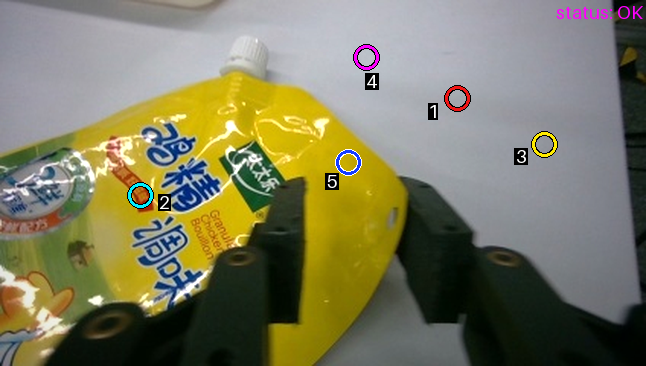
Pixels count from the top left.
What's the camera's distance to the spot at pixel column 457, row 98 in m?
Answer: 0.161
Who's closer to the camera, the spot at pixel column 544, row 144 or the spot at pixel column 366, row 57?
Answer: spot at pixel column 544, row 144
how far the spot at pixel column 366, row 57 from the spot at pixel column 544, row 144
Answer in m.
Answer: 0.097
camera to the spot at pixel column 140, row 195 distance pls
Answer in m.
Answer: 0.139
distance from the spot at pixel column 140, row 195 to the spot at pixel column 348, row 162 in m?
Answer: 0.088
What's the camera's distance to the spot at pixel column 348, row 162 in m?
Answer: 0.133
